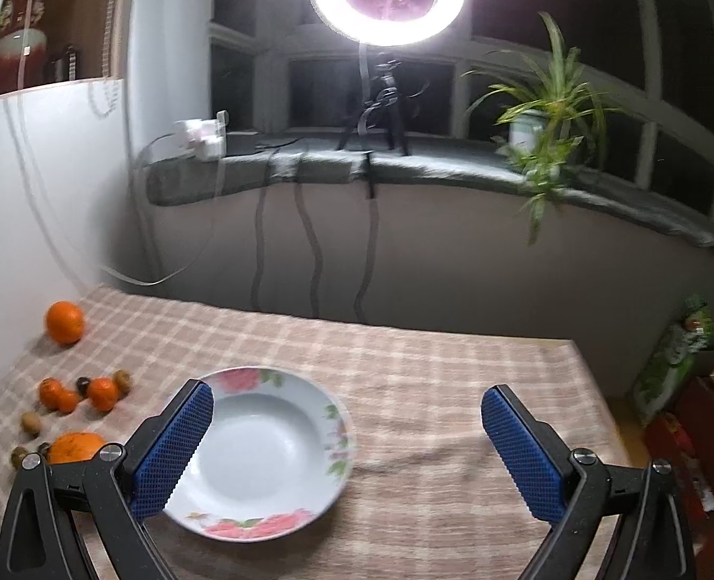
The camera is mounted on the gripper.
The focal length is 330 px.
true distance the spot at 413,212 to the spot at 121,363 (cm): 46.4
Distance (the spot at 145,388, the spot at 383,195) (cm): 41.6
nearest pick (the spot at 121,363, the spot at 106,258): spot at 121,363
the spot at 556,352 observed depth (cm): 38.4
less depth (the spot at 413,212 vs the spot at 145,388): spot at 145,388
